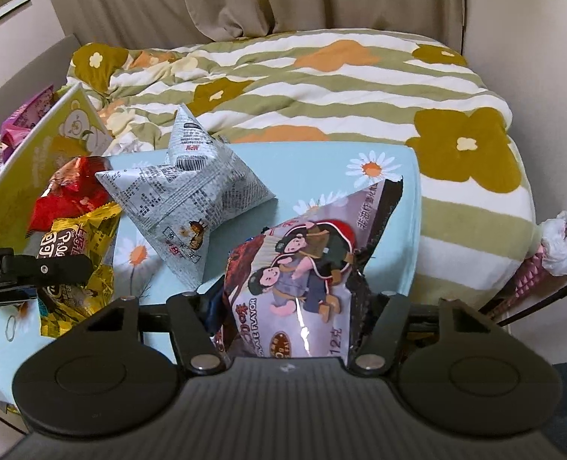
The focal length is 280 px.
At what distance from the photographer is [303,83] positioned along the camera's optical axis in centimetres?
69.3

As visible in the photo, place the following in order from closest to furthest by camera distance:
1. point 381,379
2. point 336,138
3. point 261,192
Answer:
point 381,379 < point 261,192 < point 336,138

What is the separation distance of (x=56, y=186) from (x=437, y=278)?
56.4cm

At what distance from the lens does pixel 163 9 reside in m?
1.03

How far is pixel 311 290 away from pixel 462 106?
697mm

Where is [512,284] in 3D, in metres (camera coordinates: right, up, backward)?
(0.602, -0.152, -0.544)

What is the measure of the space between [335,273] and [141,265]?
20.7 centimetres

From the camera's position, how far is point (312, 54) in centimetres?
79.4

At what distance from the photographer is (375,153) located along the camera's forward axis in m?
0.27

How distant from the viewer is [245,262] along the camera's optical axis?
11.6 centimetres

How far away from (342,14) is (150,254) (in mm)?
1326

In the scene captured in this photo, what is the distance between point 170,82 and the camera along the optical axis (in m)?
0.89

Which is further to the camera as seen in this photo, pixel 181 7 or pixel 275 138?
pixel 181 7

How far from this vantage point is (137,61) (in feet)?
3.17

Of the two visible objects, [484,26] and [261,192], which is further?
[484,26]

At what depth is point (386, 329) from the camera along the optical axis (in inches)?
2.85

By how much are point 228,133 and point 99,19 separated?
1.44 metres

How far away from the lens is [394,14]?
903 millimetres

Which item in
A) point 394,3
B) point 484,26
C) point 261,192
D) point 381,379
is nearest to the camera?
point 381,379

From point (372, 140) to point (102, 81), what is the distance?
1155 millimetres

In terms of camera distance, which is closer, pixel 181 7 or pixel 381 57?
pixel 381 57

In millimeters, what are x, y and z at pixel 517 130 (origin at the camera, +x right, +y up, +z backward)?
(776, 319, -634)

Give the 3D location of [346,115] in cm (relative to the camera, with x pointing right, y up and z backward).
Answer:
(14.9, 26.9, -60.8)
